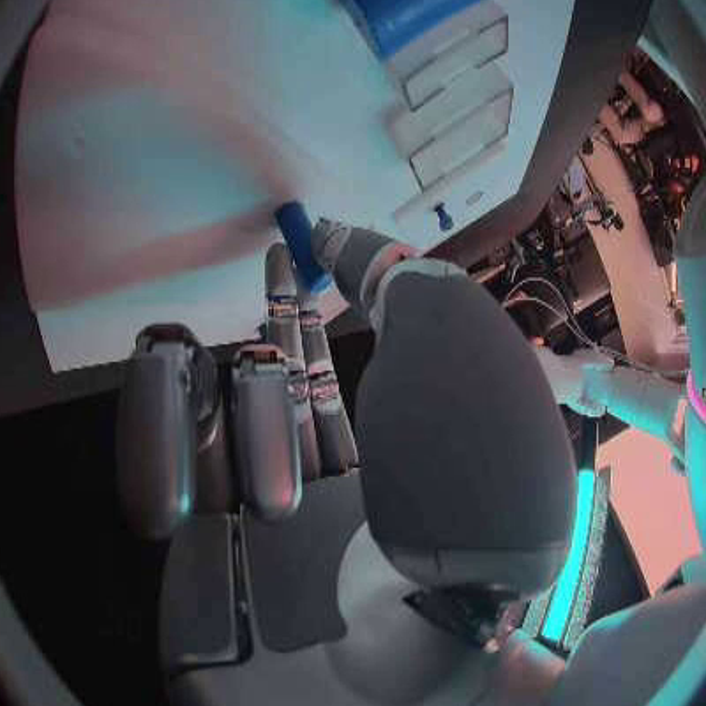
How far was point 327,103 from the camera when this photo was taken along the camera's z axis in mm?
80

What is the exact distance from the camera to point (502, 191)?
0.767 ft

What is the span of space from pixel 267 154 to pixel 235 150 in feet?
0.051

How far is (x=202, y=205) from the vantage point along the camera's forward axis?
9.4 cm

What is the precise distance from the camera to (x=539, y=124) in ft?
0.426

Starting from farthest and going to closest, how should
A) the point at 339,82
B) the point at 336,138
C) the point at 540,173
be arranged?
the point at 540,173, the point at 336,138, the point at 339,82

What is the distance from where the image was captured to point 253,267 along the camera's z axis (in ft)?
0.547

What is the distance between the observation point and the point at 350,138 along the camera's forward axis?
103 millimetres

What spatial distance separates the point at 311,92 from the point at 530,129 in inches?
7.75

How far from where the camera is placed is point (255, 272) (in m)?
0.175

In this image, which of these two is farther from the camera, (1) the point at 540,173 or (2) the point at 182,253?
(1) the point at 540,173

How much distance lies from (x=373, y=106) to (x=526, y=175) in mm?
266

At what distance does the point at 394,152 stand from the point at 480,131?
0.179 feet

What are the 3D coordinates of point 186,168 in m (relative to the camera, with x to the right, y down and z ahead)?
(-0.071, -0.060, 0.073)

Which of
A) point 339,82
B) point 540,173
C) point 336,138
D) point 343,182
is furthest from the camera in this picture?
point 540,173

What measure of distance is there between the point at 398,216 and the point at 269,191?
121mm

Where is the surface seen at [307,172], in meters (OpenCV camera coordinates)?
(-0.025, -0.077, 0.111)

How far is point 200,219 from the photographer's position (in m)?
0.100

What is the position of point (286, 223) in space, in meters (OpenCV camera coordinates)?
(-0.035, -0.055, 0.116)

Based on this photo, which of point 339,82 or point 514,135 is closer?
point 339,82

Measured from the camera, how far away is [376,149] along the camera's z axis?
116mm

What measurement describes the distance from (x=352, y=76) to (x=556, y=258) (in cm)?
75.2

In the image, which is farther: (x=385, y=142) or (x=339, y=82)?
(x=385, y=142)
